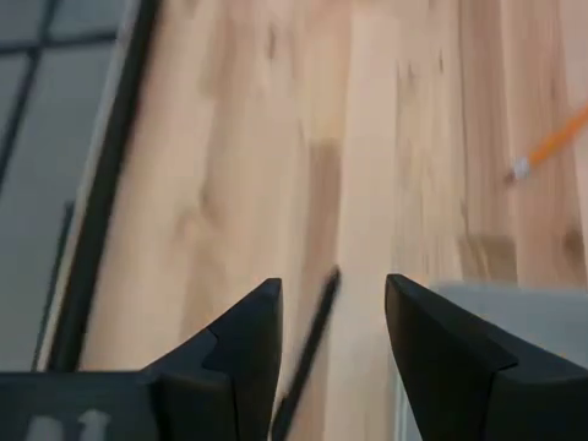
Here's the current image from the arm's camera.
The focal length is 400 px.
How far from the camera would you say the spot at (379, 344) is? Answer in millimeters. The depth is 291 millimeters.
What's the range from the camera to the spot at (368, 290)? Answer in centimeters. Roughly 30.4 centimeters.
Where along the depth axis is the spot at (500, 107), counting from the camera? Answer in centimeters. The spot at (500, 107) sits about 31.9 centimeters away.
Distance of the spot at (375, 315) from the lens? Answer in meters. That's 0.297 meters.
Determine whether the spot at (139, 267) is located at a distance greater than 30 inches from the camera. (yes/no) No
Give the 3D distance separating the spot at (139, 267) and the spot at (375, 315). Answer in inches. They're about 8.5 inches apart.
